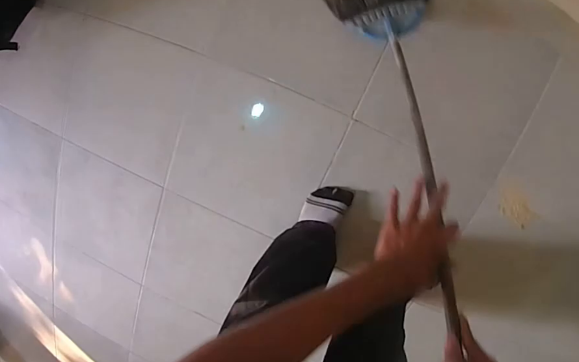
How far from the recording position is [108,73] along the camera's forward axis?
105.8 cm

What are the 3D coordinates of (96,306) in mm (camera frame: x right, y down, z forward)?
(-819, 517, 1487)

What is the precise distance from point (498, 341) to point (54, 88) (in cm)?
170.5

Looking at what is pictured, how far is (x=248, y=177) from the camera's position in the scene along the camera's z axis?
42.69 inches

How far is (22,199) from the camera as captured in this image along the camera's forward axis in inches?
52.95

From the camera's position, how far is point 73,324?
5.350ft

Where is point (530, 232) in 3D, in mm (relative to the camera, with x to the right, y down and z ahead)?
(689, 138, 984)

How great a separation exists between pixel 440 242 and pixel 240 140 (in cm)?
67.1

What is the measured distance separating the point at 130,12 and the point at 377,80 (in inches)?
27.09

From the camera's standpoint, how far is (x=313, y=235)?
39.84 inches

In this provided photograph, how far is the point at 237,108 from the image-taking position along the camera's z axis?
101.8 centimetres

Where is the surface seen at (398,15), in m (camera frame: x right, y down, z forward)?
(0.232, -0.359, 0.787)

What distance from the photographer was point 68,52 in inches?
41.76

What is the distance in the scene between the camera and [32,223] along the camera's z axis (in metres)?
1.370

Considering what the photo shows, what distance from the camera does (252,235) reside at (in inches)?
44.85
